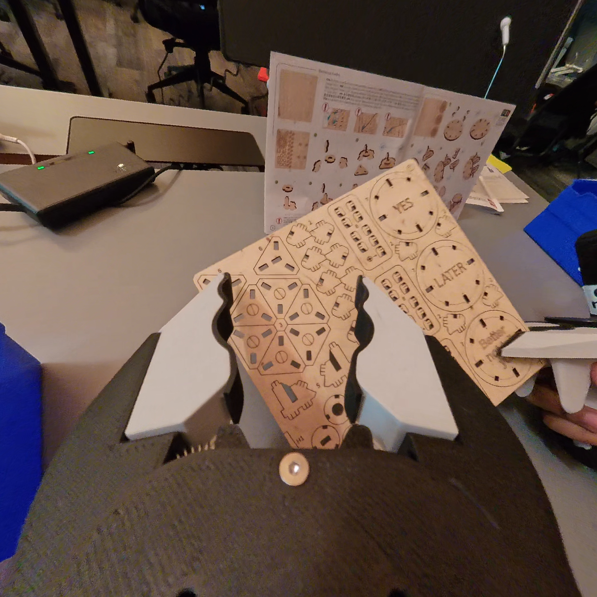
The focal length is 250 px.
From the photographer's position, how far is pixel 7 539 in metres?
0.117

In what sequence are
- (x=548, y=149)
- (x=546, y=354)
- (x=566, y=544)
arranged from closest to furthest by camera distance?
(x=546, y=354)
(x=566, y=544)
(x=548, y=149)

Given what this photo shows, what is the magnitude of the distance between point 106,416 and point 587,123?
4.996 m

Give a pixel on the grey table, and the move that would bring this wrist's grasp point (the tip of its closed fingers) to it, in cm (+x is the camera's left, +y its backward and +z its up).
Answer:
(129, 258), offset (17.1, -10.1, 2.6)

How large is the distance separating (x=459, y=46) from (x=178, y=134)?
1.269 ft

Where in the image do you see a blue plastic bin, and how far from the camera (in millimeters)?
(562, 223), 444 millimeters

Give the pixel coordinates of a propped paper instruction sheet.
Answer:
(371, 129)

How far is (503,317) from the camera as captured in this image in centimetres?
17.6

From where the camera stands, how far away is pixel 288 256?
0.501 ft

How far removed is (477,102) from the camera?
322mm

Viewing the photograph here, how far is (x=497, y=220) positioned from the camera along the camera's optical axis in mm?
500

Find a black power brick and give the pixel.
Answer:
[74,184]

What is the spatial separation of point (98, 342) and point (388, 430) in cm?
23.4

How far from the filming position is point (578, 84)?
1532 mm

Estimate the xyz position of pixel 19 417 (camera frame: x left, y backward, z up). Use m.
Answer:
(0.161, -0.145, -0.069)

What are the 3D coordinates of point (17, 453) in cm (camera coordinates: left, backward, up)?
(15.3, -13.6, -8.5)

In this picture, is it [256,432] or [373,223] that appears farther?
[256,432]

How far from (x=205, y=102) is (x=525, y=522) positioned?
7.994 ft

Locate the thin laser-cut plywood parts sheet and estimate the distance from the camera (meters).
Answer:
[381, 274], 0.158 meters

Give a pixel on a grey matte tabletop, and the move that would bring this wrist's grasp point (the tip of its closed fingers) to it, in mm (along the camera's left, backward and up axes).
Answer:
(113, 274), offset (177, -87, 8)

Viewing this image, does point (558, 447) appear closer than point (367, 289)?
No

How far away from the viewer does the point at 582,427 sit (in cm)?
19.7

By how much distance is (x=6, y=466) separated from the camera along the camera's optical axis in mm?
126
